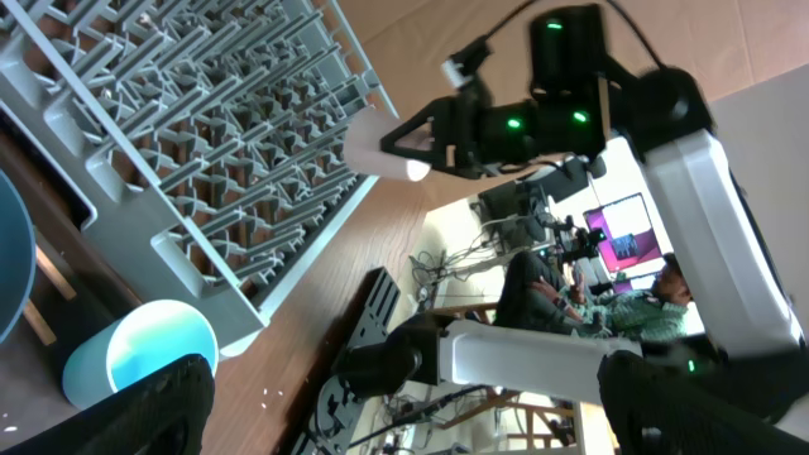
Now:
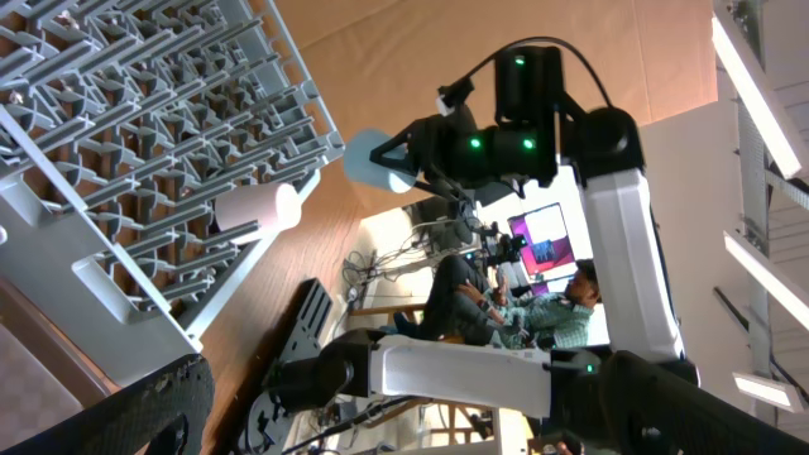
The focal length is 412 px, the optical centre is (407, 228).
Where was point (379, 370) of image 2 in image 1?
[449, 358]
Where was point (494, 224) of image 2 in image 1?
[569, 218]
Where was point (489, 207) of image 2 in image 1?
[563, 202]
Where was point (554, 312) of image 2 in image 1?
[640, 311]
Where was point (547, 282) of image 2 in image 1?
[631, 280]
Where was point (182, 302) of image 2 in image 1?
[254, 284]
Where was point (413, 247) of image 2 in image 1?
[483, 245]
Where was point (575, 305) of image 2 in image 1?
[665, 303]
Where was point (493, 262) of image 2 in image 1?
[569, 258]
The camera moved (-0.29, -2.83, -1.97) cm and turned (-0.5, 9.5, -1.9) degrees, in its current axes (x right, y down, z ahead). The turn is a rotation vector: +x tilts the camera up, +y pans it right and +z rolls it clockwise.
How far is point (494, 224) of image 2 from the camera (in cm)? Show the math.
In image 1: (569, 218)
Lens distortion: small
Without the rotation = (569, 218) rotated by (0.5, -9.5, 1.9) degrees = (495, 219)
Parallax in y = 219 − 224 = -5 px, too small to triangulate
Depth by eye ≈ 258.2 cm
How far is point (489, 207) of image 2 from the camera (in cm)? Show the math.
In image 1: (563, 202)
Lens distortion: small
Without the rotation = (563, 202) rotated by (0.5, -9.5, 1.9) degrees = (490, 204)
Parallax in y = 204 − 207 = -3 px, too small to triangulate
Depth by eye ≈ 298.5 cm
